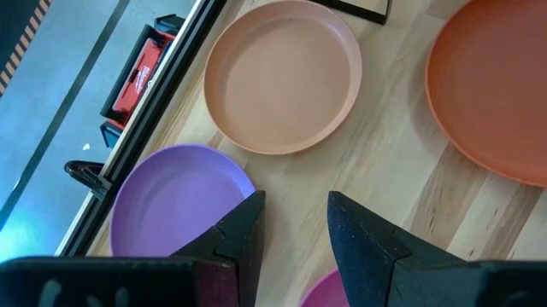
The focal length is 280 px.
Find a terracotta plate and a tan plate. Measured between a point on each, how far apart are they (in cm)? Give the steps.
Terracotta plate: pixel (487, 65), depth ~ 27.3 cm
Tan plate: pixel (284, 72), depth ~ 33.7 cm
Offset in the image plane ~ 20.2 cm
Depth offset = 33.7 - 27.3 = 6.4 cm
Straight-line distance = sqrt(offset in the image plane**2 + depth offset**2) = sqrt(20.2**2 + 6.4**2) = 21.2 cm
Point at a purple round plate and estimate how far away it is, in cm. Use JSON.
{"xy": [186, 186], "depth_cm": 34.0}
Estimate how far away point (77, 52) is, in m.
1.682
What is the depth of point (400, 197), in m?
0.283
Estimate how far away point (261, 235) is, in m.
0.087
